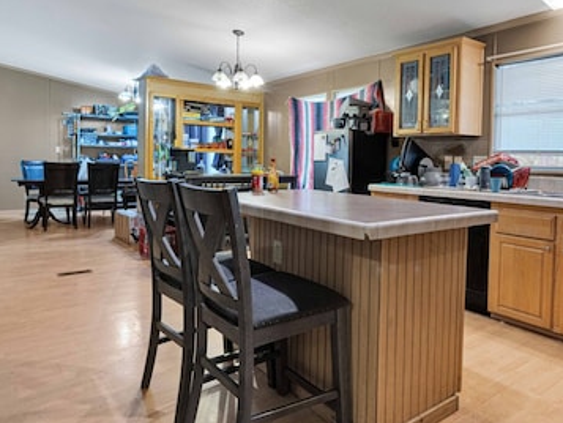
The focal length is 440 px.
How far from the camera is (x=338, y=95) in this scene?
524 cm

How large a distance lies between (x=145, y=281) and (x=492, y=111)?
3.26m

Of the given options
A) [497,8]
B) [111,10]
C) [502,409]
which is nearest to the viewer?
[502,409]

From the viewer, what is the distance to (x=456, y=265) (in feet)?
5.80

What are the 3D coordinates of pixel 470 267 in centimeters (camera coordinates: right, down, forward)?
(133, 39, 303)

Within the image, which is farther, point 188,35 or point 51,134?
point 51,134

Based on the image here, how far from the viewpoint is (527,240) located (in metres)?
2.63

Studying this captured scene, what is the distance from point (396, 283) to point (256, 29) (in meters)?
3.59

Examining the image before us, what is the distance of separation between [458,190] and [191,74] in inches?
194

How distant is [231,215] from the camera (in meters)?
1.37

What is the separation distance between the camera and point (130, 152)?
9472mm

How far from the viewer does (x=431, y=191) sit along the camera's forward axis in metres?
3.17

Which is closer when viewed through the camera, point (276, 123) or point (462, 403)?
point (462, 403)

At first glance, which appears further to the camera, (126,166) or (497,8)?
(126,166)

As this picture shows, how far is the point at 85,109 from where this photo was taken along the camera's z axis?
875 cm

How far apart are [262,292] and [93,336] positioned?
1.58 meters

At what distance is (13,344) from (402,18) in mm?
3562

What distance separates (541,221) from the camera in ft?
8.32

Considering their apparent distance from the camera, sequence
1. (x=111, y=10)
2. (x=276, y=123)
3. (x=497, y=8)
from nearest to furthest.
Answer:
(x=497, y=8) < (x=111, y=10) < (x=276, y=123)

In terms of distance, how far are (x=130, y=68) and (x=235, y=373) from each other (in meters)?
6.23

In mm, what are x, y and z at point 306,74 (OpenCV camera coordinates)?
(351, -1831, 5755)

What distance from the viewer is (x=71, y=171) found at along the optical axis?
6.53 metres

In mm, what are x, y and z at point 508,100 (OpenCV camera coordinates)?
(1882, -921, 3453)
